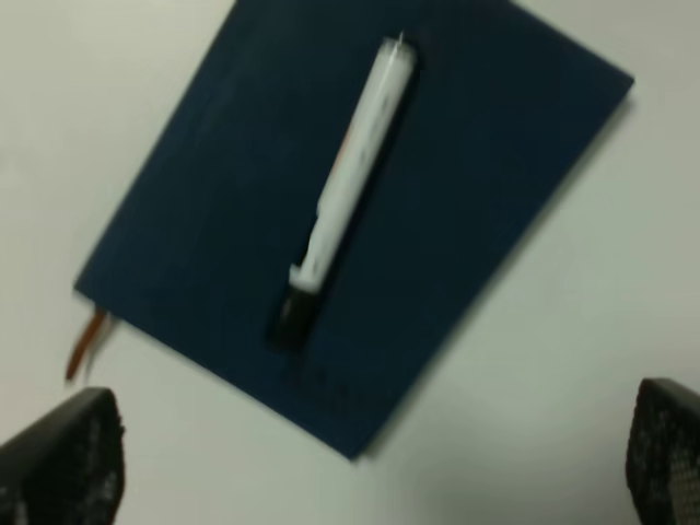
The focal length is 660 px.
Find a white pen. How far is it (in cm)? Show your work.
Position in the image: (395, 62)
Opposite edges: (290, 323), (403, 40)
Apparent size = sqrt((403 - 290)^2 + (323 - 40)^2) = 305 px
Actual size ≈ 12.7 cm
Depth = focal length * actual size / apparent size = 660 * 12.7 / 305 = 27.5 cm
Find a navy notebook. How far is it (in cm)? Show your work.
Position in the image: (190, 261)
Opposite edges: (191, 85), (494, 269)
Apparent size = sqrt((494 - 191)^2 + (269 - 85)^2) = 354 px
Actual size ≈ 15.0 cm
Depth = focal length * actual size / apparent size = 660 * 15.0 / 354 = 28.0 cm
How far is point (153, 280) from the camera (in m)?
0.29
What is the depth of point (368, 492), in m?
0.33
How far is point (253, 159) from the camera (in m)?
0.28
